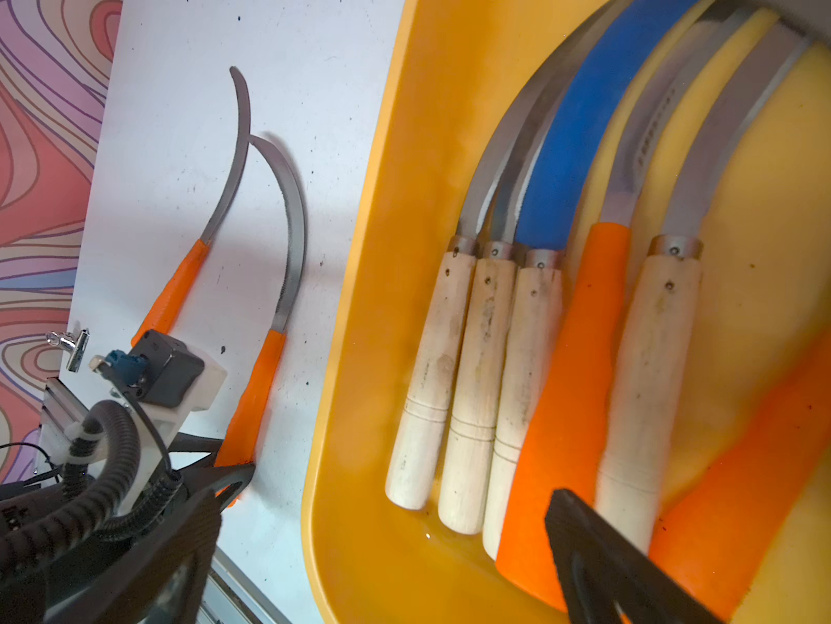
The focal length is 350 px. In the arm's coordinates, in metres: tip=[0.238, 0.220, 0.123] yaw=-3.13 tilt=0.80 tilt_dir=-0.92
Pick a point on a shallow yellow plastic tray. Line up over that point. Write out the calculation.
Shallow yellow plastic tray: at (431, 579)
Where the gripper would land: (484, 449)
Error right in the picture: about -0.028 m
Error up in the picture: about -0.060 m
Picture right, in the arm's axes = (cos(yaw), sin(yaw)) = (cos(-3.13), sin(-3.13)) = (-1.000, -0.012)
Picture up, in the arm's axes = (-sin(yaw), cos(yaw)) = (0.012, -1.000)
Move = error right * picture right + error up * picture up = -0.028 * (-1.000, -0.012) + (-0.060) * (0.012, -1.000) = (0.027, 0.060) m
Target = tip + move = (0.238, 0.220) + (0.027, 0.060) = (0.265, 0.280) m
Distance to move = sqrt(0.027^2 + 0.060^2) = 0.066 m
Lined up before the move (within 0.02 m)? 0.066 >= 0.02, so no
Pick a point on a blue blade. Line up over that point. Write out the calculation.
Blue blade: at (612, 66)
Where the gripper would land: (484, 449)
Error right in the picture: about 0.066 m
Error up in the picture: about 0.170 m
Picture right, in the arm's axes = (cos(yaw), sin(yaw)) = (cos(-3.13), sin(-3.13)) = (-1.000, -0.012)
Picture up, in the arm's axes = (-sin(yaw), cos(yaw)) = (0.012, -1.000)
Move = error right * picture right + error up * picture up = 0.066 * (-1.000, -0.012) + 0.170 * (0.012, -1.000) = (-0.064, -0.171) m
Target = tip + move = (0.238, 0.220) + (-0.064, -0.171) = (0.174, 0.049) m
Distance to move = sqrt((-0.064)^2 + (-0.171)^2) = 0.183 m
Lined up before the move (within 0.02 m)? 0.183 >= 0.02, so no
